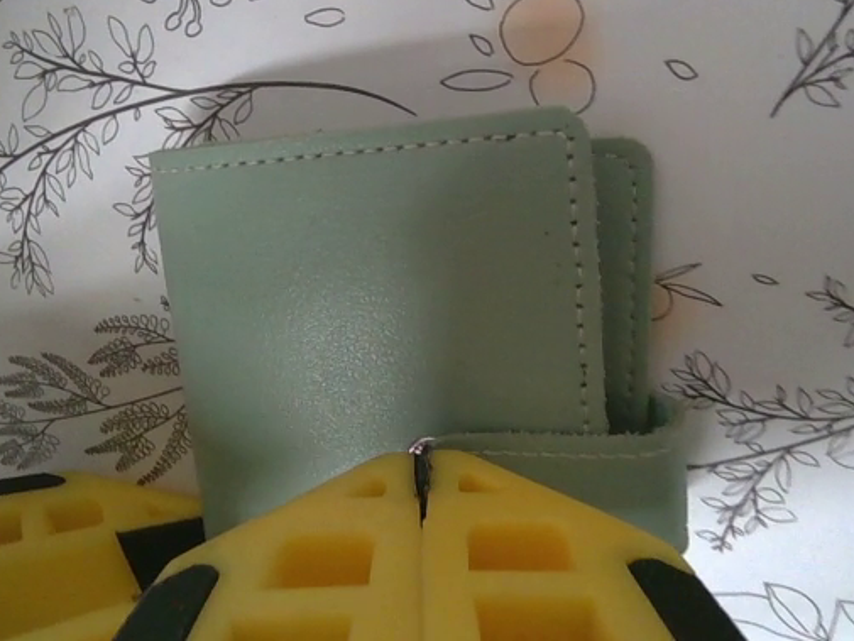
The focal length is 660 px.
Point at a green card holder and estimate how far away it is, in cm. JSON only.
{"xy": [383, 286], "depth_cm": 9.7}
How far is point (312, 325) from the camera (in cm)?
10.2
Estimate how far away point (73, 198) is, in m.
0.131
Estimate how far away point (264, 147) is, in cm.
9.9
